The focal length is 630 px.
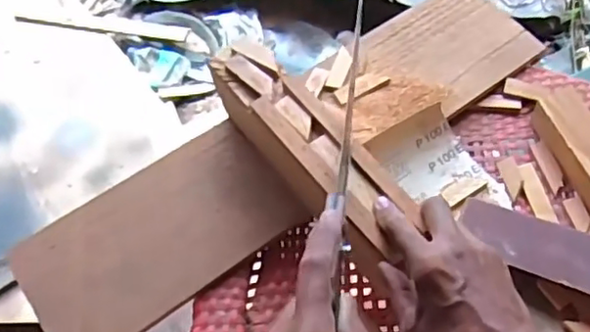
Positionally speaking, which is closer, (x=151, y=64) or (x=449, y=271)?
(x=449, y=271)

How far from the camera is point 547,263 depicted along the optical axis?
58.4 cm

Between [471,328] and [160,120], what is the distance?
3.811ft

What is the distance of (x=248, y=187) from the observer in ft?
2.22

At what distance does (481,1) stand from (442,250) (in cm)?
44.4

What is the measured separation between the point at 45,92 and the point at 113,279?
1.03 metres

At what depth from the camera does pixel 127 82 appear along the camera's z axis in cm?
155.3

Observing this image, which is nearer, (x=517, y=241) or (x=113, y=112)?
(x=517, y=241)

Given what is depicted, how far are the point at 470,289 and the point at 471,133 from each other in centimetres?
30.7

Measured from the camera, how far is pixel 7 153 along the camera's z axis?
1471 mm

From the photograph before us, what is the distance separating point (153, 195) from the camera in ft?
2.23

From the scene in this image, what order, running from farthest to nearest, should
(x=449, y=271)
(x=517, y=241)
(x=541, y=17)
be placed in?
(x=541, y=17) → (x=517, y=241) → (x=449, y=271)

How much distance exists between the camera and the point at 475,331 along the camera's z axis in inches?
16.78

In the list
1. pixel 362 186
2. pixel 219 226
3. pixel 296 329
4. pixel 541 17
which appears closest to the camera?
pixel 296 329

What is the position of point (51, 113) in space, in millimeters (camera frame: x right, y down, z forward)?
(-550, -121, 1519)

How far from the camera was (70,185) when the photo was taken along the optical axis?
141.7cm

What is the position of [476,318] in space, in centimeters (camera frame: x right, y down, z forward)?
(12.6, 10.7, 42.8)

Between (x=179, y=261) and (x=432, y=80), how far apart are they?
344 mm

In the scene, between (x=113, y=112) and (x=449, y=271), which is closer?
(x=449, y=271)

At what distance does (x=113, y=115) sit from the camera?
59.13 inches

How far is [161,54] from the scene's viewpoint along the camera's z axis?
1.58 metres

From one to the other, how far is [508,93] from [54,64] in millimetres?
1225

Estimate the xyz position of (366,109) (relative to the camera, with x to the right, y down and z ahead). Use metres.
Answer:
(0.080, -0.063, 0.698)
